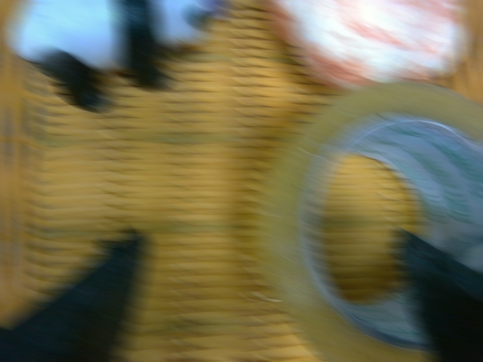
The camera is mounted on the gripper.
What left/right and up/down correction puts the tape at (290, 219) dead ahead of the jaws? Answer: 0.2 inches right, then 0.3 inches up.
